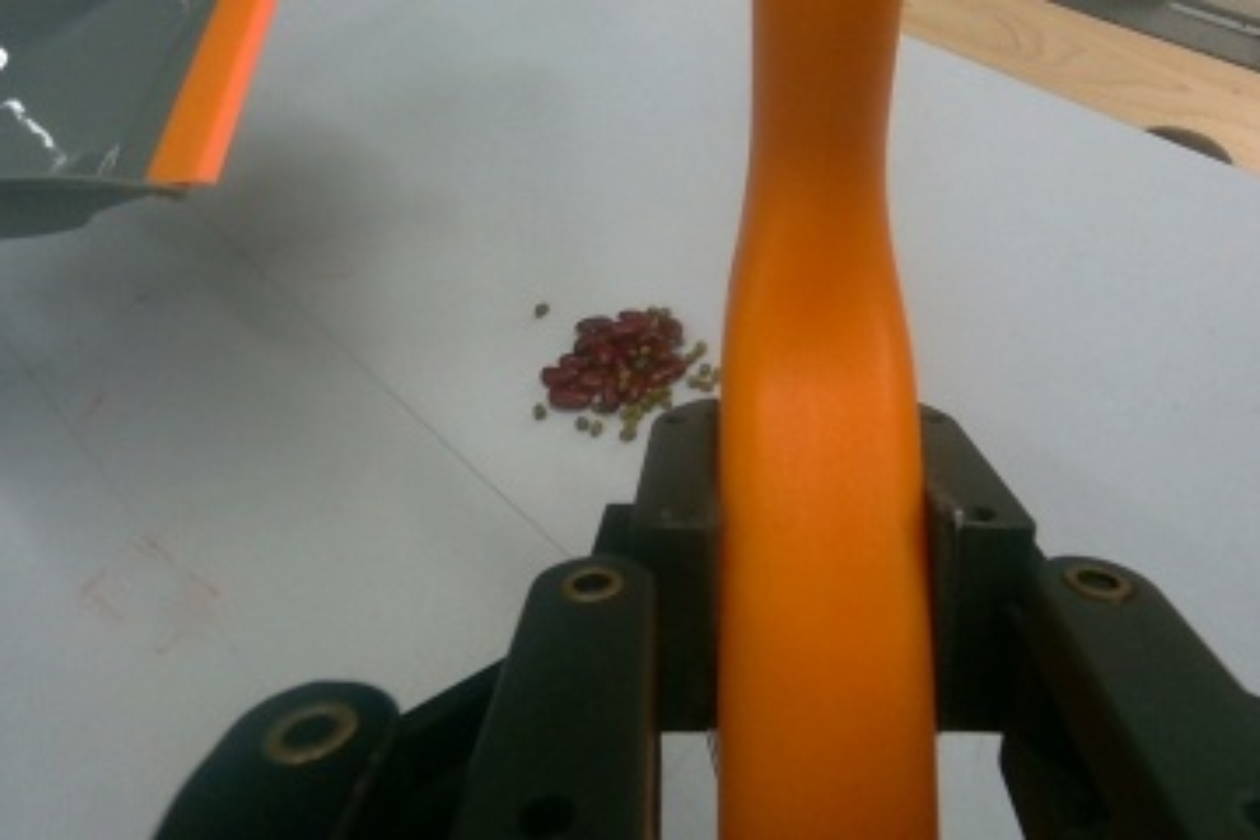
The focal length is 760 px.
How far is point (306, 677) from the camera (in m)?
0.234
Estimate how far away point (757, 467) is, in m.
0.084
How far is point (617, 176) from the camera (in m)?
0.343
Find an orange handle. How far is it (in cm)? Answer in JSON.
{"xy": [827, 631], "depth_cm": 7.6}
